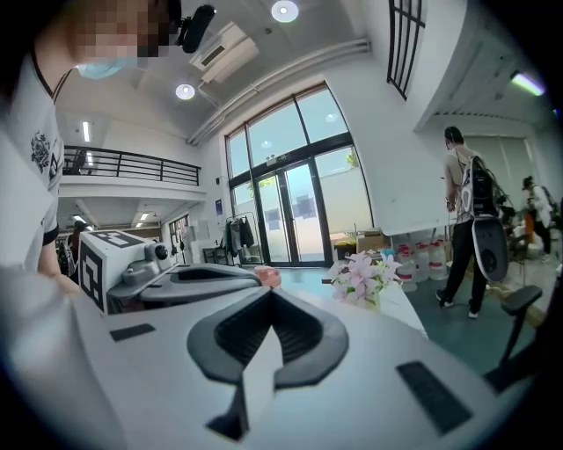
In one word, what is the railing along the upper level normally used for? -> Safety
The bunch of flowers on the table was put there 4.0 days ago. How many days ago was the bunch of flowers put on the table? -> The flowers were put there 4.0 days ago.
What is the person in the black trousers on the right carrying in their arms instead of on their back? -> Nothing clear; the backpack is on their back.
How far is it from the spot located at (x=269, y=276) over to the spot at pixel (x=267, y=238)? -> Straight line: 3.0 meters.
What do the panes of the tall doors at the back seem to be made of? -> Clear or frosted glass
